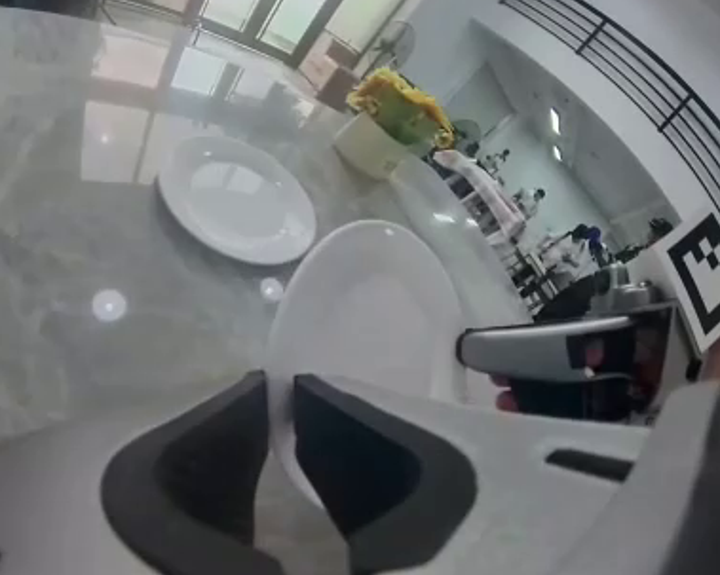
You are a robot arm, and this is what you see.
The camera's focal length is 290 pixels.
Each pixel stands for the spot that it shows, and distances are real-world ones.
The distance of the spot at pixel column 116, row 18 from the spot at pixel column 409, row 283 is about three hundred thirty-five centimetres.
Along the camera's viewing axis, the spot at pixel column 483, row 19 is three hundred fifty-one centimetres out.
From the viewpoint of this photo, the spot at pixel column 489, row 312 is fifty-three centimetres away.
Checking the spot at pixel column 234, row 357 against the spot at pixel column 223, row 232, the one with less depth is the spot at pixel column 234, row 357.
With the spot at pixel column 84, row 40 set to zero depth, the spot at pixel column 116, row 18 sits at one hundred six centimetres.
